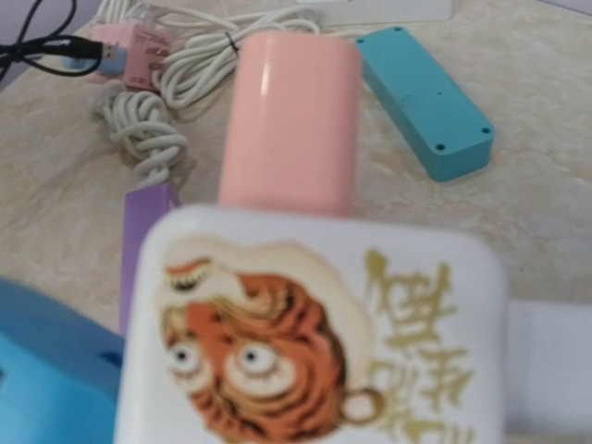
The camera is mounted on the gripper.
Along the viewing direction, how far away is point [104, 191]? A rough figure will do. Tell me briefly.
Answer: Roughly 40 centimetres.
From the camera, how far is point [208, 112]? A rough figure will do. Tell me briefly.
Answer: Maybe 43 centimetres.
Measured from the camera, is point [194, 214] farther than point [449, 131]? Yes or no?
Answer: no
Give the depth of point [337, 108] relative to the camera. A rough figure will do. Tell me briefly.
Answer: I'd estimate 9 centimetres.
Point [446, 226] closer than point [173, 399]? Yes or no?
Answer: no
